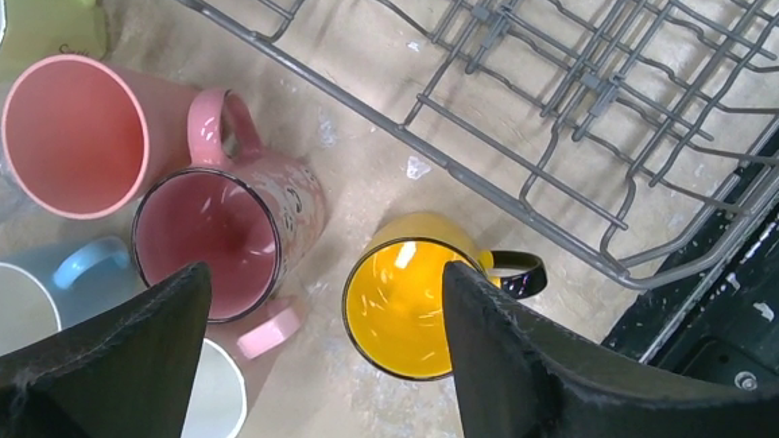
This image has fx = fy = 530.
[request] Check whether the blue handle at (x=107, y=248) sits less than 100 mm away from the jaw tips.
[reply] No
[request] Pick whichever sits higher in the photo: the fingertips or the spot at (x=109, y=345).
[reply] The fingertips
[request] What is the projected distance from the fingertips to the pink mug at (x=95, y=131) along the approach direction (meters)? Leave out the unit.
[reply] 0.177
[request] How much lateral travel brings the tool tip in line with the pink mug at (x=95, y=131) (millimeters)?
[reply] left: 161
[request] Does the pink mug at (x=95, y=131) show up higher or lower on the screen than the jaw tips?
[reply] Higher
